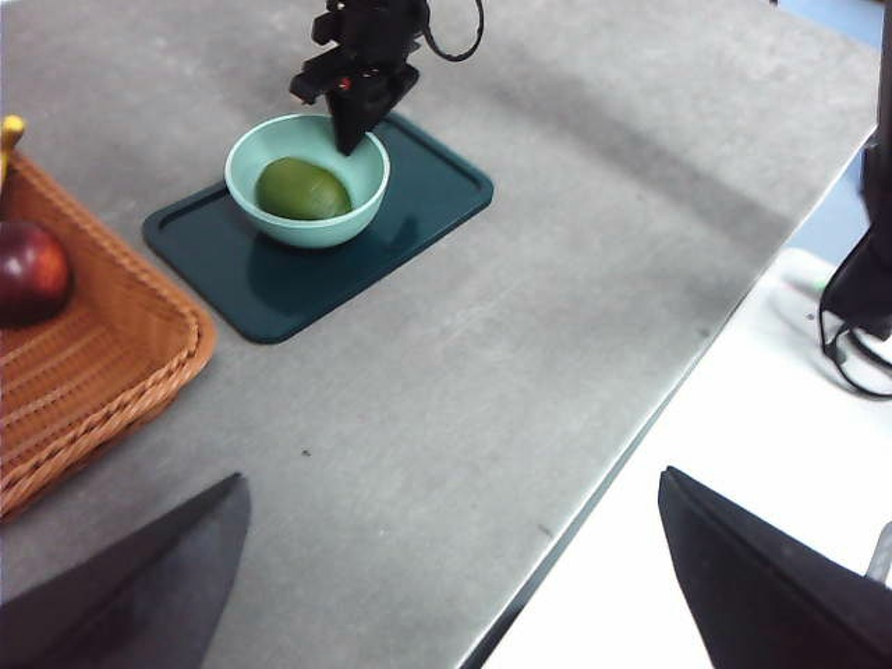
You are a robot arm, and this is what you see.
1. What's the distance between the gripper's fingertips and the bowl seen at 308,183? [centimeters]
40.7 centimeters.
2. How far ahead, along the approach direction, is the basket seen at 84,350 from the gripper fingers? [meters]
I'd say 0.289 meters.
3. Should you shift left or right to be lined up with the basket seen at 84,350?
Left, I think.
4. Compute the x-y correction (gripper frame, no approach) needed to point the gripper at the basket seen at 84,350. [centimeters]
It's 24.9 centimeters to the left and 8.7 centimeters down in the gripper's frame.
